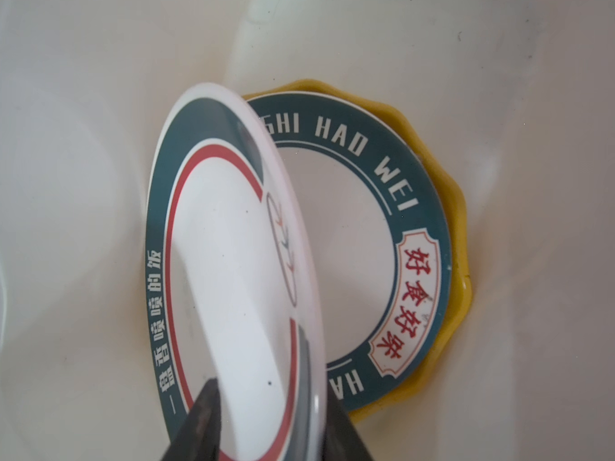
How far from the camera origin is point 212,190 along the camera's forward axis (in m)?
0.135

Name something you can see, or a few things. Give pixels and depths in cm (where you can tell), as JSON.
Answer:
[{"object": "lettered plate", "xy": [368, 238], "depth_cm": 17.7}, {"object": "yellow plate", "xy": [457, 247], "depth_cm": 16.7}, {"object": "red ring", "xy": [170, 245]}]

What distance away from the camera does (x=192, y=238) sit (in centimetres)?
15.4

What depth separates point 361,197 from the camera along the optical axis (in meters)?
0.176

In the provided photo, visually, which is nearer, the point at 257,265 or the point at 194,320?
the point at 257,265

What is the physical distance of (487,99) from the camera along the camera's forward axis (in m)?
0.186

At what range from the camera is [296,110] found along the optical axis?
174 millimetres

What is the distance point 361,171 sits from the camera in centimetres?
17.3

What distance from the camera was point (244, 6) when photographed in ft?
0.715

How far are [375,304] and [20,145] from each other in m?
0.207

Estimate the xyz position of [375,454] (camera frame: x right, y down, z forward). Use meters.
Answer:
(0.043, 0.140, 0.215)

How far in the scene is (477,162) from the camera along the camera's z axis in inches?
7.45

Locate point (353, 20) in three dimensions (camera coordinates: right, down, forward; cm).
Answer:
(2.9, -12.8, 20.0)

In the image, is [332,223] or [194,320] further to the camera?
[332,223]

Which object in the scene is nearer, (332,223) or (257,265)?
(257,265)

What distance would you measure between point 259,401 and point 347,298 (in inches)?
3.18

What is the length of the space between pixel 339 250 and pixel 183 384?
0.115 meters

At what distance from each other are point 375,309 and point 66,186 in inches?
7.32
